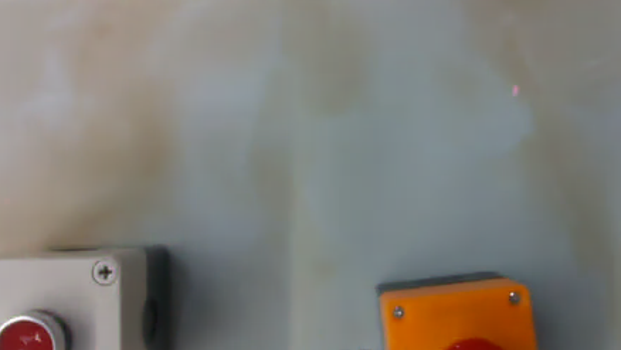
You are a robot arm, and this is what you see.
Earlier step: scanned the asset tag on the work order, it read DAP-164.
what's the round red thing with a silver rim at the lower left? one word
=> Button
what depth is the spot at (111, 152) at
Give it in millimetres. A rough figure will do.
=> Approx. 380 millimetres.
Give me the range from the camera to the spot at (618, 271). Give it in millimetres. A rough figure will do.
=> Approx. 366 millimetres.
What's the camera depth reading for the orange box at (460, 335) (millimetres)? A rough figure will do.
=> Approx. 303 millimetres.
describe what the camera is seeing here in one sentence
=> A light grey box with a red button at the lower left and an orange box with a red part at the lower right, both against a smudged grey surface.
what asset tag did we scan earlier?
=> DAP-164
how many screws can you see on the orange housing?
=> Two screws
